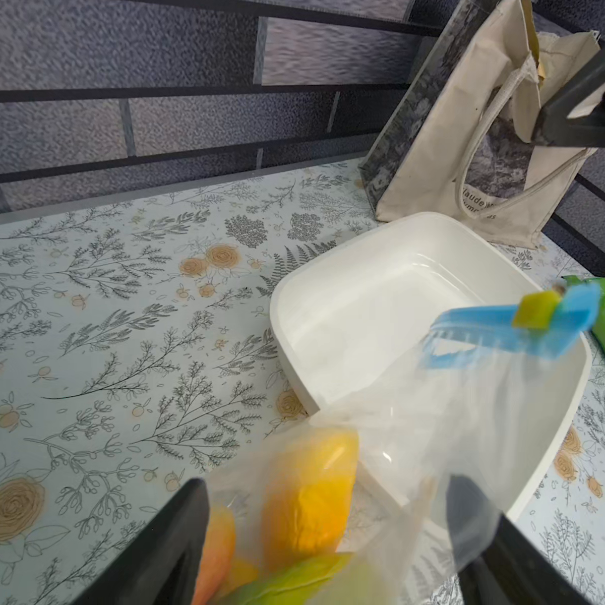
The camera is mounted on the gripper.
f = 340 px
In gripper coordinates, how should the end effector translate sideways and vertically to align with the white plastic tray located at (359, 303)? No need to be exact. right 2 in; down 5 in
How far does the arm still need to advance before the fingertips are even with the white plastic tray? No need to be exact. 14 in
